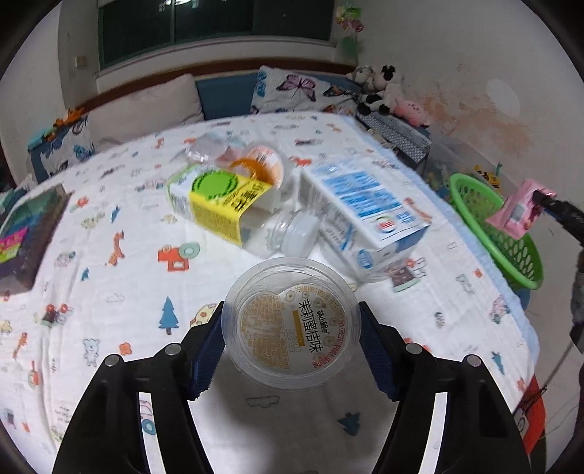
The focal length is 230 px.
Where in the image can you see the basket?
(511, 252)

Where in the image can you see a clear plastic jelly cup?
[292, 324]

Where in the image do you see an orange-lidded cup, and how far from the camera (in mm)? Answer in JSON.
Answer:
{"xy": [262, 164], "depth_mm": 223}

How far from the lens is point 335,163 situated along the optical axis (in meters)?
0.20

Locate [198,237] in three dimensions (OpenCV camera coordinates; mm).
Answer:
(-93, -11, 211)

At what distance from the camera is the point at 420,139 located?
2.804 feet

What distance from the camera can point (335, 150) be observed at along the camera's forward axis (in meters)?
0.36

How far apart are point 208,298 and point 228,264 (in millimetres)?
36

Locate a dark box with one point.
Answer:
(25, 230)

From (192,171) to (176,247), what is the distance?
80 mm

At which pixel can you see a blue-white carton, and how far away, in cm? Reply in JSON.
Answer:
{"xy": [365, 207], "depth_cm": 16.3}

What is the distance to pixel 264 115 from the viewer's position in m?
0.47

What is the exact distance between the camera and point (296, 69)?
1.16 m

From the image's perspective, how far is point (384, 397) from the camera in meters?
0.13

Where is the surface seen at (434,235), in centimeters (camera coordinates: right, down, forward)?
(17.6, -1.6, 23.7)

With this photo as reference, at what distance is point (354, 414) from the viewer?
4.67 inches

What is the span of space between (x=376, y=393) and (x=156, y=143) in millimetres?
527

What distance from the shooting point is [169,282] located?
17.6cm

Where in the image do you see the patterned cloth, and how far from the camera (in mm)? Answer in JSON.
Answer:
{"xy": [109, 291], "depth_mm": 162}

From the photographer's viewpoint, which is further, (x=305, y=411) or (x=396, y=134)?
(x=396, y=134)

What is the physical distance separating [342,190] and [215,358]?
0.15 metres

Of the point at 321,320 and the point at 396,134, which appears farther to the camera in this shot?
the point at 396,134
